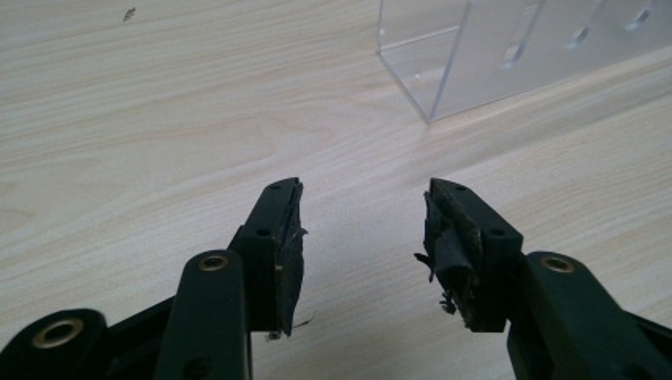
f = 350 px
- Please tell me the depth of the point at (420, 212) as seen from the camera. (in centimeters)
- about 16.1 cm
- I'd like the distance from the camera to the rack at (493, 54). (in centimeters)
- about 16.0 cm
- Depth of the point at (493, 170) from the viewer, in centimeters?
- about 17.3 cm
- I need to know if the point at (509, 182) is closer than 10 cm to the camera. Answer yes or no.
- no
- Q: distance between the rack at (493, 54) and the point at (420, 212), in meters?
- about 0.082 m
